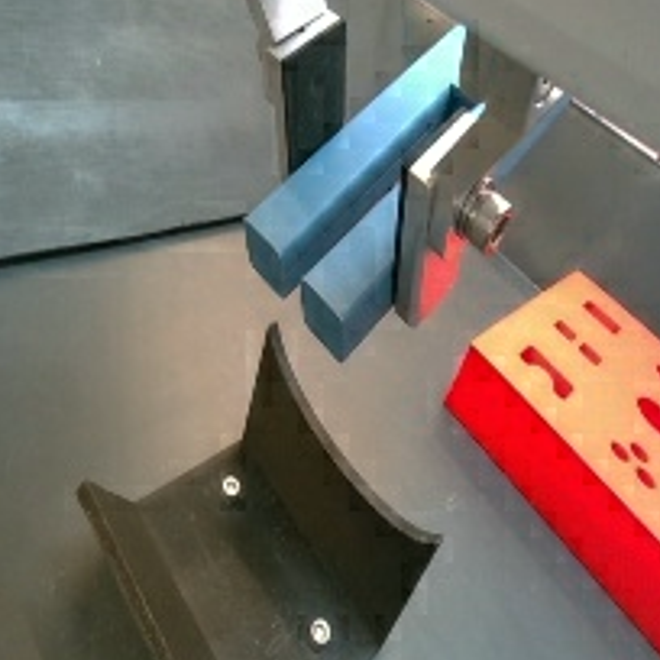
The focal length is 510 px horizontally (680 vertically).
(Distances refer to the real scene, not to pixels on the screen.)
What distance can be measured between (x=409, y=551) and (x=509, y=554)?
0.14m

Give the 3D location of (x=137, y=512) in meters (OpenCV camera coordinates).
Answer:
(-0.098, 0.070, 0.258)

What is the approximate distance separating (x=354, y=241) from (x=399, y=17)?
606 mm

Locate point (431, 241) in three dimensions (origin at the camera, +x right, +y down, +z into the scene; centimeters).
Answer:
(2.3, -1.5, 11.5)

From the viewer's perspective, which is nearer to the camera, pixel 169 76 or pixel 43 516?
pixel 43 516

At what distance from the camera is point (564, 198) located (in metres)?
0.57

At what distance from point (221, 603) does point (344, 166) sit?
0.587ft

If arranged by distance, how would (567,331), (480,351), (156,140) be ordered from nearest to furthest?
1. (480,351)
2. (156,140)
3. (567,331)

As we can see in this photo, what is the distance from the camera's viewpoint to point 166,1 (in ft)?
1.42

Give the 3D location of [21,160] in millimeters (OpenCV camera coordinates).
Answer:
(-211, -87, 346)

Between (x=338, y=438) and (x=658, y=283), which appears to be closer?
(x=338, y=438)

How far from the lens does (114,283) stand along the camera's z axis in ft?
1.20

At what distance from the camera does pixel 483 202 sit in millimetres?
108

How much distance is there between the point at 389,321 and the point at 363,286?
1.078 feet

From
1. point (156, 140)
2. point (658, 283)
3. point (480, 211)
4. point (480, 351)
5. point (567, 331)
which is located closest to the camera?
point (480, 211)

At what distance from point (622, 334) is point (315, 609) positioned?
37.0 cm

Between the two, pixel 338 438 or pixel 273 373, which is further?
pixel 338 438

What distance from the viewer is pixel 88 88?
14.97 inches

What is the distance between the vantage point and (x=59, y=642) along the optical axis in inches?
8.65

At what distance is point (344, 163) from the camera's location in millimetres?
140

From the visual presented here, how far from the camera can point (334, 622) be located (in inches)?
10.09

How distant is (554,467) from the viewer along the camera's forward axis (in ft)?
1.15

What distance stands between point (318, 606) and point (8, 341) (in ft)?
0.72
